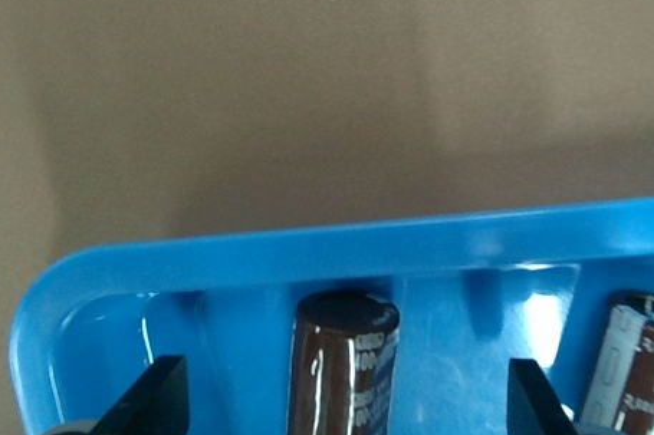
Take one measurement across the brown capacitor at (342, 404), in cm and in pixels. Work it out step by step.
Actual span ≈ 2.7 cm
Edges: (290, 400), (388, 409)
Apparent span = sqrt((388 - 290)^2 + (409 - 400)^2) = 98 px
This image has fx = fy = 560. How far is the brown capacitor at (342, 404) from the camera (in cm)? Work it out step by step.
Depth = focal length * actual span / apparent span = 560 * 2.7 / 98 = 15.4 cm
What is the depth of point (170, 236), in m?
0.17
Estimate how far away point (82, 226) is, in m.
0.18
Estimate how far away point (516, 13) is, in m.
0.15
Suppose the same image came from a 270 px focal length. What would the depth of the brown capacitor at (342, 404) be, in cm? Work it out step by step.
Depth = focal length * actual span / apparent span = 270 * 2.7 / 98 = 7.4 cm
